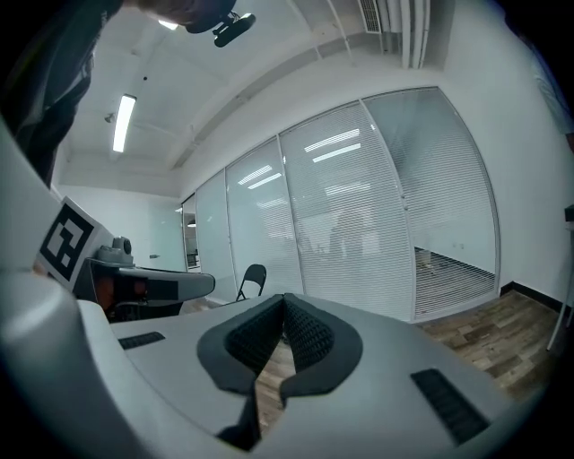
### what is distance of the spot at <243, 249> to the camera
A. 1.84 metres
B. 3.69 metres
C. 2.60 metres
A

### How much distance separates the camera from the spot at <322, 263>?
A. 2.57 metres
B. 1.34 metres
B

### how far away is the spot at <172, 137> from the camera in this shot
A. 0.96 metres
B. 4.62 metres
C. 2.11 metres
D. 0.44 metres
C

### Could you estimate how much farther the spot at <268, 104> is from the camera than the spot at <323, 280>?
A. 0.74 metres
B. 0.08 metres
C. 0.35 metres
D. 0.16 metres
C

